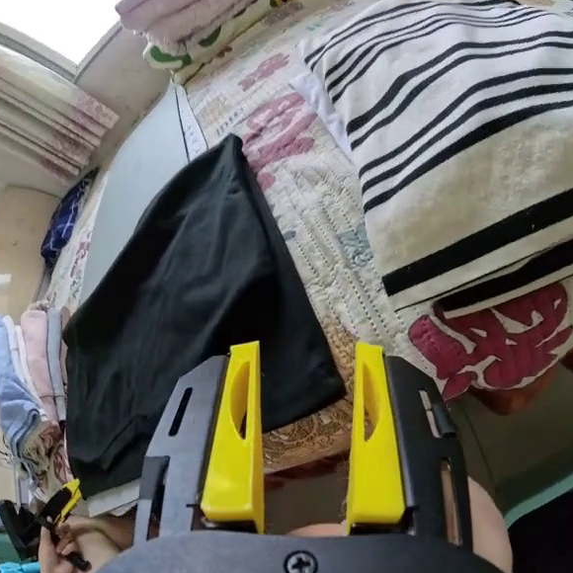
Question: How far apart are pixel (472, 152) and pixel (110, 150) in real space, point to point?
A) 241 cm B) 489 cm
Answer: A)

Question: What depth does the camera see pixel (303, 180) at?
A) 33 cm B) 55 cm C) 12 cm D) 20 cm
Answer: A)

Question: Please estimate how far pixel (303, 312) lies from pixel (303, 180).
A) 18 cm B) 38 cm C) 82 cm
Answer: A)

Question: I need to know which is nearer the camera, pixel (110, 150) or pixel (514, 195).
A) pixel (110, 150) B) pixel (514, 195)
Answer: B)

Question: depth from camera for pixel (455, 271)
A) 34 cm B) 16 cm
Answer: B)

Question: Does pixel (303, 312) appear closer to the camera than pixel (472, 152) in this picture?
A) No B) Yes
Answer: A)

